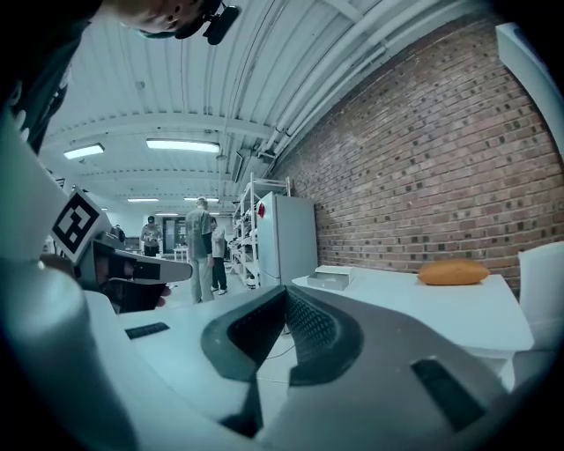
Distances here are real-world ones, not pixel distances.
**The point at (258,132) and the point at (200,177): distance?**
roughly 228.9 centimetres

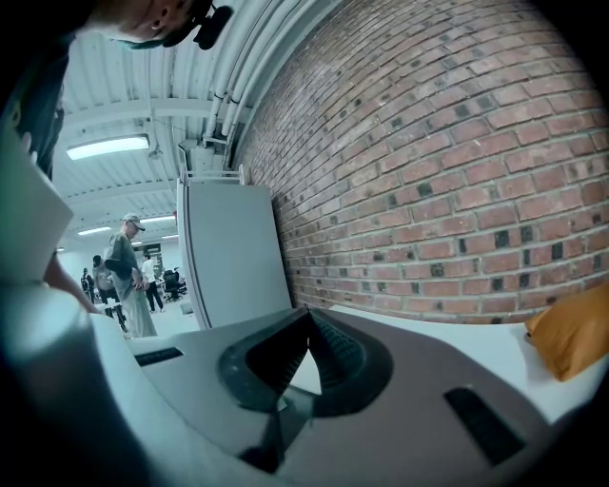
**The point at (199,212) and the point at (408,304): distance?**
roughly 98.5 centimetres

